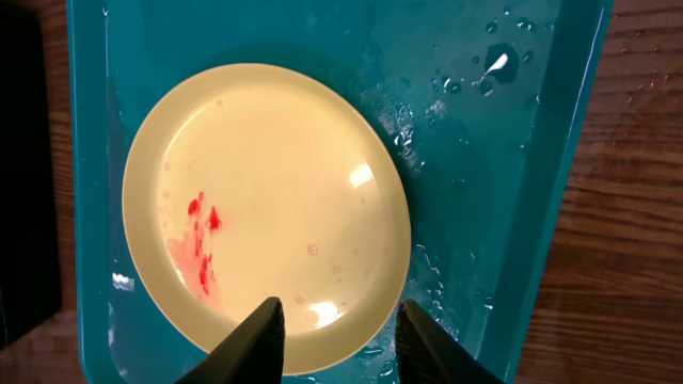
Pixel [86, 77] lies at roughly 231 mm from the camera.
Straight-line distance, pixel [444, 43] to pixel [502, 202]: 87 mm.
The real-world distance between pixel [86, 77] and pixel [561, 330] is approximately 330 mm.
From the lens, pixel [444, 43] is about 175 mm away.
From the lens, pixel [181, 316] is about 237 mm away.
